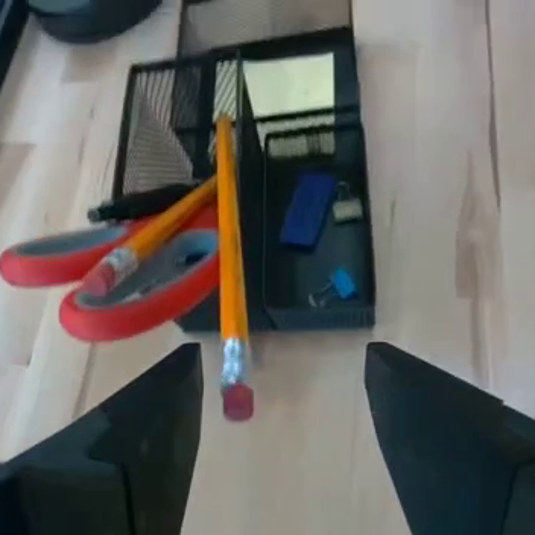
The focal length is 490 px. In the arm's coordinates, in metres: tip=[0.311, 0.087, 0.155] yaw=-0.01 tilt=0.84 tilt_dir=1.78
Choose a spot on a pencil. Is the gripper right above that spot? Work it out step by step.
Pencil: pixel (119, 263)
Spot straight below the gripper: (335, 452)
Offset right in the picture ≈ -0.046 m
Offset up in the picture ≈ 0.035 m
Picture right, in the arm's axes = (cos(yaw), sin(yaw)) = (cos(-0.01), sin(-0.01)) = (1.000, -0.010)
Picture up, in the arm's axes = (-sin(yaw), cos(yaw)) = (0.010, 1.000)
Move = offset right × picture right + offset up × picture up = -0.046 × (1.000, -0.010) + 0.035 × (0.010, 1.000) = (-0.046, 0.035) m
Target = tip + move = (0.311, 0.087) + (-0.046, 0.035) = (0.265, 0.122) m
Distance to move = √((-0.046)² + 0.035²) = 0.058 m
Lined up (within 0.02 m)? 0.058 ≥ 0.02, so no
